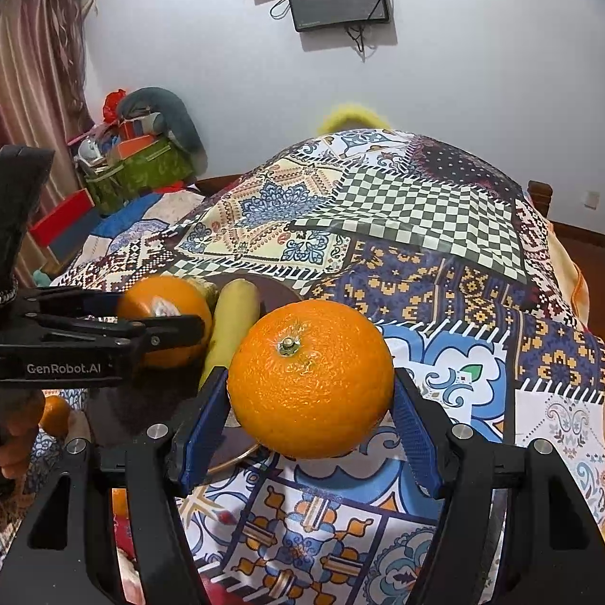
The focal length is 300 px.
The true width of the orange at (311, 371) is 5.6 centimeters.
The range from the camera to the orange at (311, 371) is 9.1 centimeters.
